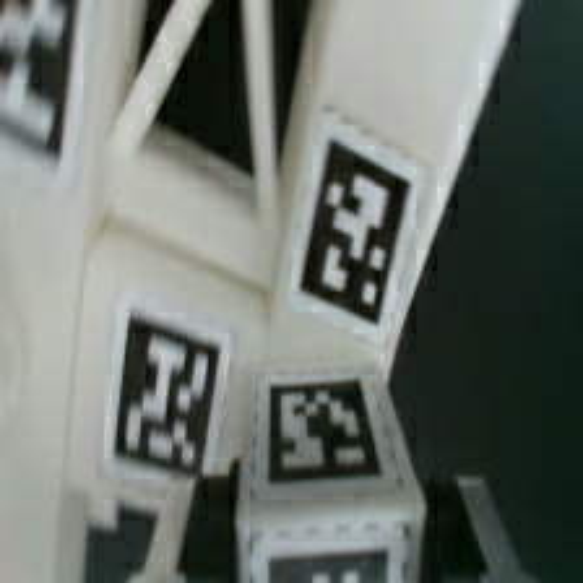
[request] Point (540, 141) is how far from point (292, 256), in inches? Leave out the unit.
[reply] 5.6
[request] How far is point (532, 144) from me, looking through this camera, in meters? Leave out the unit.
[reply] 0.186
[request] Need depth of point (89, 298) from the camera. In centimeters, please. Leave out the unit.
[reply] 10.0
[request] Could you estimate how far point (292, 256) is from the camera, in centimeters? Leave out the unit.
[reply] 10.4
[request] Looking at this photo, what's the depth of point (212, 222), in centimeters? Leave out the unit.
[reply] 10.7
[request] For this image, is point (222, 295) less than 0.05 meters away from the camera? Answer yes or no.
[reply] No
